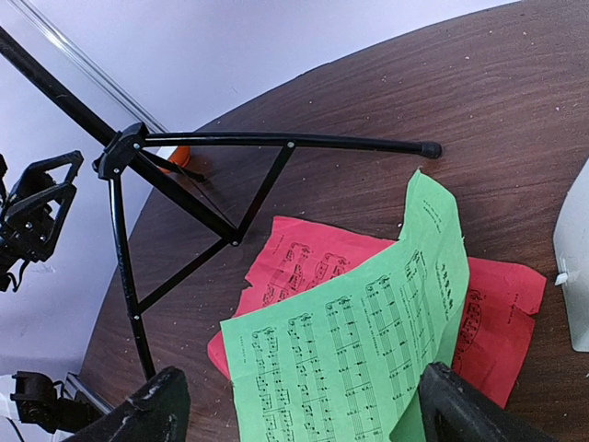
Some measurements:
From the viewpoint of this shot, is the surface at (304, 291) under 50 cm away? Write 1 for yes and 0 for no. 1
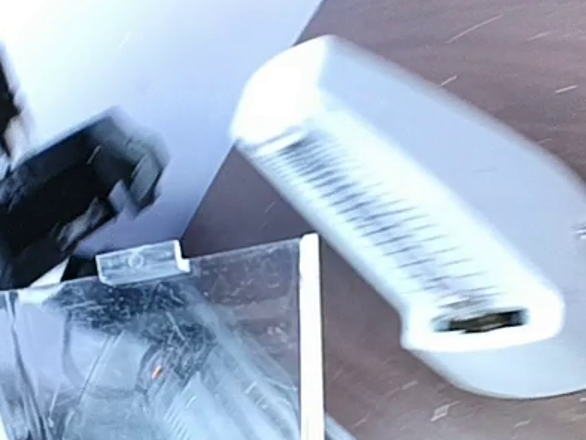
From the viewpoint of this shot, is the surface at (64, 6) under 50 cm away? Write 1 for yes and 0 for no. 0
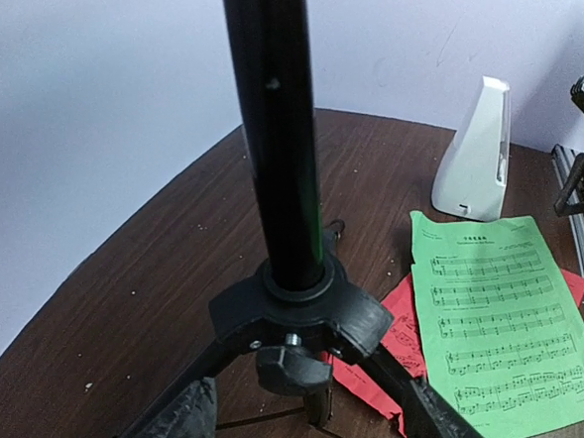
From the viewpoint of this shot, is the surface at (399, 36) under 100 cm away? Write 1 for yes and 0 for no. 1
